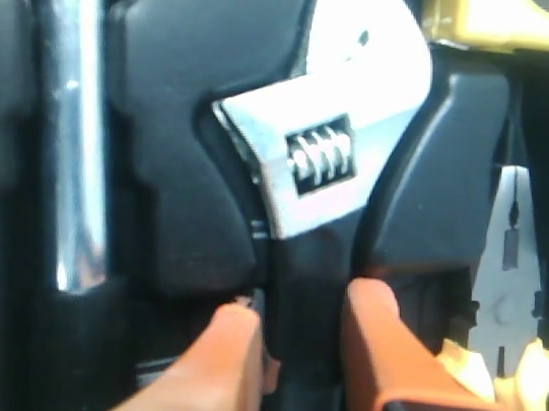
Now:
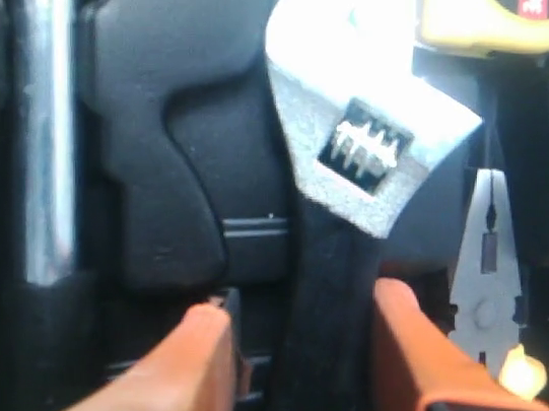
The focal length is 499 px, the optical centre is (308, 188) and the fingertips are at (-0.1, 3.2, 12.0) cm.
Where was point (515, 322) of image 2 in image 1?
[533, 316]
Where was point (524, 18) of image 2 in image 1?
out of view
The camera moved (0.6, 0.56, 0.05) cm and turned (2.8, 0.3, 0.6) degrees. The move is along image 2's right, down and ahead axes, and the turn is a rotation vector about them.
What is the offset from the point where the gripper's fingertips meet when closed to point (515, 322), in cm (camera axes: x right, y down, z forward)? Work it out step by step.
In image 1: (533, 316)
Lens distortion: small
Corrected for the turn = (533, 316) rotated by (-2.8, -0.3, -0.6) degrees = (534, 340)
Disparity in x = 534 - 515 = 19 px
Pixels from centre = 534 - 308 = 226 px
Depth = (focal length * move right - pixels from centre * move ahead) / disparity = (499 * 0.6 - 226 * 0.05) / 19 = (299.4 - 11.3) / 19 = 288.1 / 19 = 15.2 cm
Right of the camera = (x - centre x) * depth / focal length = (515 - 308) * 15.2 / 499 = 6.3 cm
Down from the camera = (y - centre y) * depth / focal length = (322 - 188) * 15.2 / 499 = 4.1 cm
Offset = (right, down, depth) - fingertips = (6.3, 4.1, 15.2) - (-0.1, 3.2, 12.0) = (6.4, 0.9, 3.2) cm
Between the fingers? no
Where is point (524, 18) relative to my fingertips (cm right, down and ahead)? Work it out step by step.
In image 1: out of view, so can't triangulate
Depth ~ 12.5 cm
Right of the camera = (x - centre x) * depth / focal length = (524 - 308) * 12.5 / 499 = 5.4 cm
Down from the camera = (y - centre y) * depth / focal length = (18 - 188) * 12.5 / 499 = -4.3 cm
Offset = (right, down, depth) - fingertips = (5.4, -4.3, 12.5) - (-0.1, 3.2, 12.0) = (5.5, -7.5, 0.5) cm
Between the fingers? no
